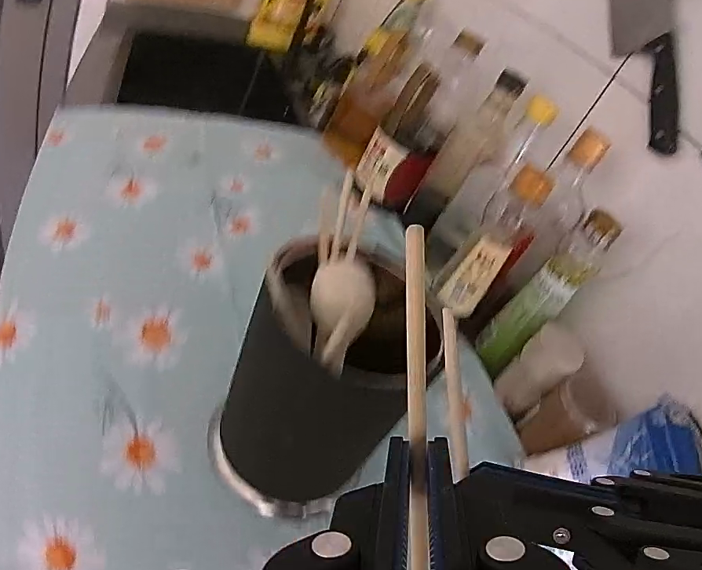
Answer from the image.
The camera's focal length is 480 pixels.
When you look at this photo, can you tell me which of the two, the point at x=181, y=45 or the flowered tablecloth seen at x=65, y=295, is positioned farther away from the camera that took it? The point at x=181, y=45.
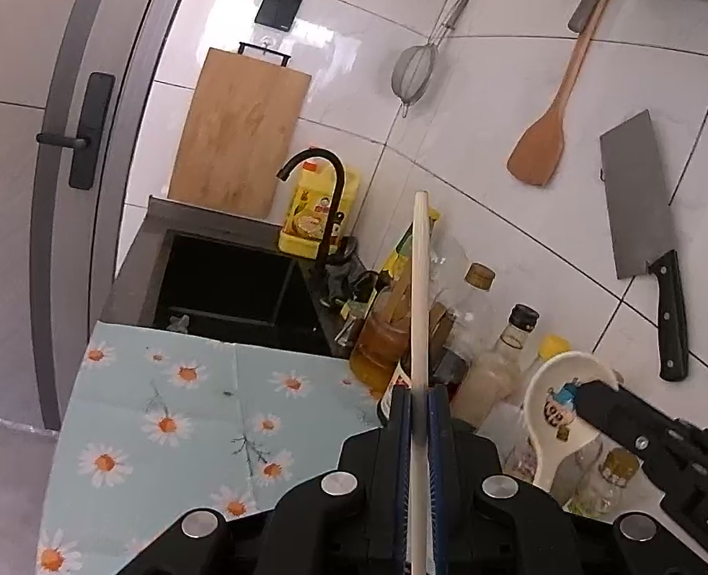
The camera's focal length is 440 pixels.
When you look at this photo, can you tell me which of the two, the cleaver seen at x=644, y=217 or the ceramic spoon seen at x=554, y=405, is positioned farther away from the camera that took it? The cleaver.
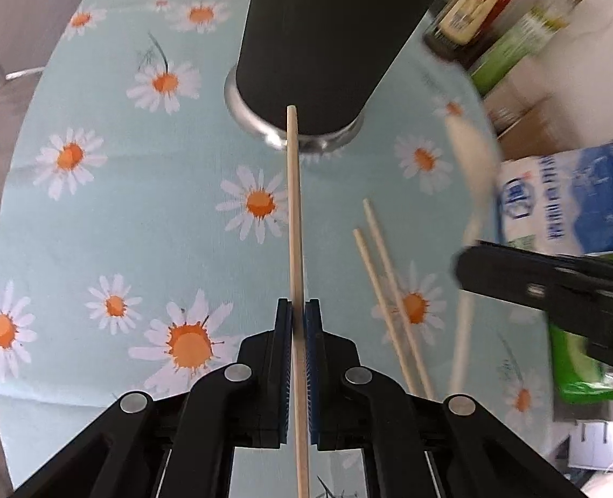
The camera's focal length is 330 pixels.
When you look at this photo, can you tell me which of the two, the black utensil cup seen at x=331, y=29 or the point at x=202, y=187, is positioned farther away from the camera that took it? The point at x=202, y=187.
